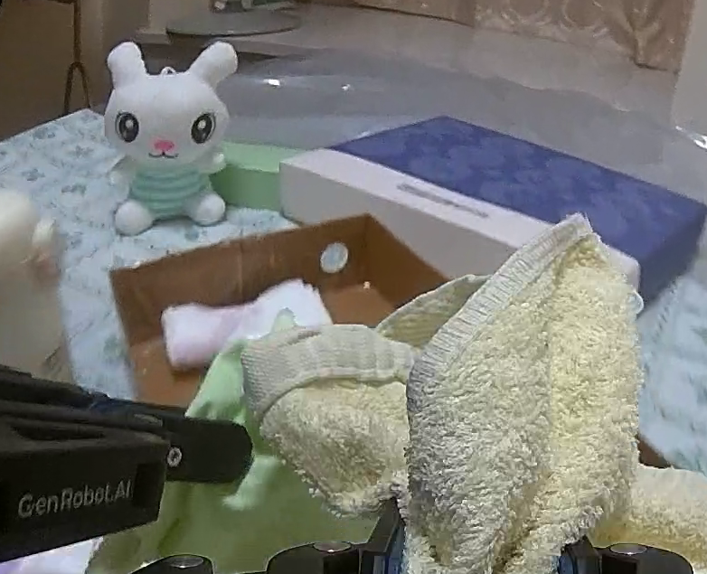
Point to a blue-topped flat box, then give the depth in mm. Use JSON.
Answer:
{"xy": [496, 192], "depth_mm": 607}

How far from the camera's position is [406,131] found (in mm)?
764

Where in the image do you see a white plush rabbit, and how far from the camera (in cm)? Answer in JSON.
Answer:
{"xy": [167, 138], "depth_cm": 61.3}

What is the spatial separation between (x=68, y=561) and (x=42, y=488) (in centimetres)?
15.9

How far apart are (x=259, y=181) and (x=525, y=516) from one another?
0.619 metres

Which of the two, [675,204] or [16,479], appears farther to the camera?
[675,204]

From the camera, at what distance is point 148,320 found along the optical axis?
488mm

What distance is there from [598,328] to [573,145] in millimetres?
872

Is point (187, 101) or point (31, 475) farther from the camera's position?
point (187, 101)

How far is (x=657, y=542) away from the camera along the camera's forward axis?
113 millimetres

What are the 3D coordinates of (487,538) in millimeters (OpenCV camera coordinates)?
(20, 39, 99)

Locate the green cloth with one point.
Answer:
[227, 492]

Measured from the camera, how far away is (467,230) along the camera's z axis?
539 millimetres

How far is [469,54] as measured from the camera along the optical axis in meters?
1.606

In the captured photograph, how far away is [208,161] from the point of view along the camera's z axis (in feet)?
2.129

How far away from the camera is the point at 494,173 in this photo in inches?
25.96

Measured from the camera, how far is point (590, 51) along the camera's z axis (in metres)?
1.858

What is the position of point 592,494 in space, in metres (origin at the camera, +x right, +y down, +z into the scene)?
(0.040, 0.036, 0.107)

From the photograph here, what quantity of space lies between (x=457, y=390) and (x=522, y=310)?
2.1cm

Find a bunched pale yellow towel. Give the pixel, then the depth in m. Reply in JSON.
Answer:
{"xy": [523, 383], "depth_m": 0.112}

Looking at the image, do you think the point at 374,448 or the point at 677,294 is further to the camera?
the point at 677,294
